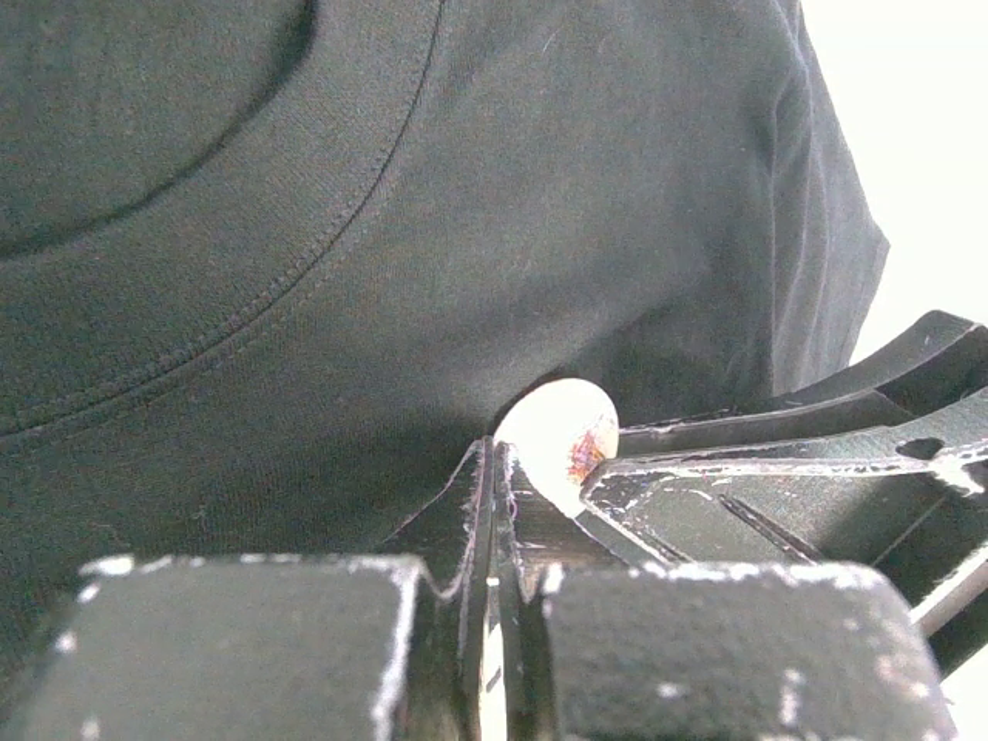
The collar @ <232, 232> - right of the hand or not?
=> No.
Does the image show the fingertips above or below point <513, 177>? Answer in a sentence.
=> The fingertips appear below point <513, 177> in the image.
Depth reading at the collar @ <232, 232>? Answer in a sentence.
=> The depth of the collar @ <232, 232> is 9 cm.
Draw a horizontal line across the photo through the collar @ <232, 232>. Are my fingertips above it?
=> No.
